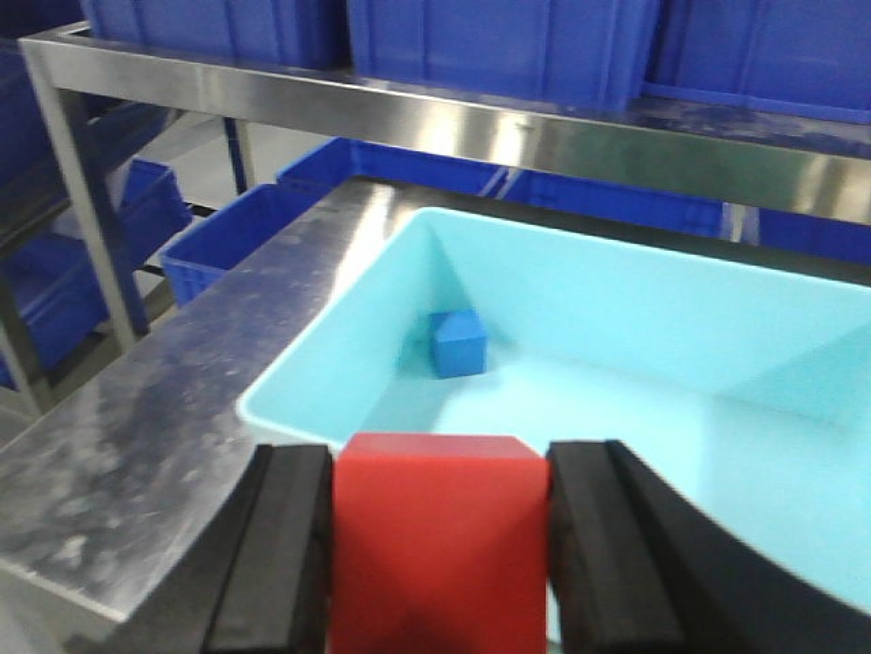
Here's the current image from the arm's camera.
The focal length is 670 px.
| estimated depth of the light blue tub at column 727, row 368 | 45.7 cm |
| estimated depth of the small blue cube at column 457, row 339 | 45.9 cm |
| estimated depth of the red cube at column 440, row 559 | 10.6 cm |
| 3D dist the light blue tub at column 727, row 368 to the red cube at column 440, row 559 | 40.3 cm |
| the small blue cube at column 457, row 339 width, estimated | 3.8 cm |
